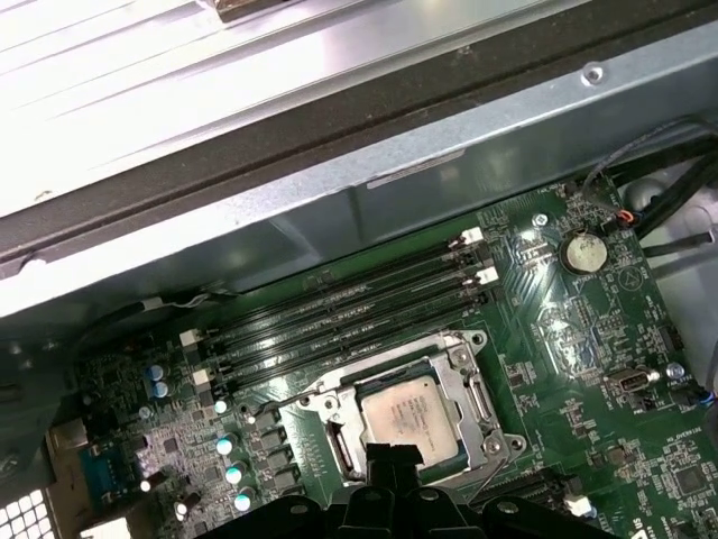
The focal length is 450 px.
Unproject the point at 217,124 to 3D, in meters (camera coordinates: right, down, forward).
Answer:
(-0.087, -0.093, 0.271)

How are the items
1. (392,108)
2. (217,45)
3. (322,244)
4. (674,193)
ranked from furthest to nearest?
(217,45)
(674,193)
(322,244)
(392,108)

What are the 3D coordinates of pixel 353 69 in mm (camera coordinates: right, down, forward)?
(-3, -126, 269)

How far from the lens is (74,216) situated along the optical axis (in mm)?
85

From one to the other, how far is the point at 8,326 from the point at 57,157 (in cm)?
17.6

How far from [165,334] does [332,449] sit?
0.11 m

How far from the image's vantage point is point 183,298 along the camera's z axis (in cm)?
20.9

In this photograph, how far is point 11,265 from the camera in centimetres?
8.6

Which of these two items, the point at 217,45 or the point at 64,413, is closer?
the point at 64,413

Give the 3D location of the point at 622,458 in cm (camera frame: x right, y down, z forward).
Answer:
(13.1, 9.1, 21.9)

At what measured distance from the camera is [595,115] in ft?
0.46

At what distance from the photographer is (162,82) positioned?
27.3 cm

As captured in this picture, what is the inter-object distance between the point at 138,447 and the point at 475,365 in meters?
0.18

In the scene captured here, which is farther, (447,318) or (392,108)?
(447,318)

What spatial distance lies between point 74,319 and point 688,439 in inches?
11.21

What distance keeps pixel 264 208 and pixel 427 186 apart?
8.3 cm

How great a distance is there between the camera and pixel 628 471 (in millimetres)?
219

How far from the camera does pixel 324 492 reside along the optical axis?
0.23 meters

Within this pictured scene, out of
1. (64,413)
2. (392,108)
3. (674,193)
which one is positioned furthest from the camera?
(674,193)

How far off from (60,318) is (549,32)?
0.571 feet

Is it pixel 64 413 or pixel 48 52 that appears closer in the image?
pixel 64 413

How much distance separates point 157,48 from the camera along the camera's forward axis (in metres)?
0.27

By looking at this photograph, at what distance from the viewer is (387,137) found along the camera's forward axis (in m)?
0.09
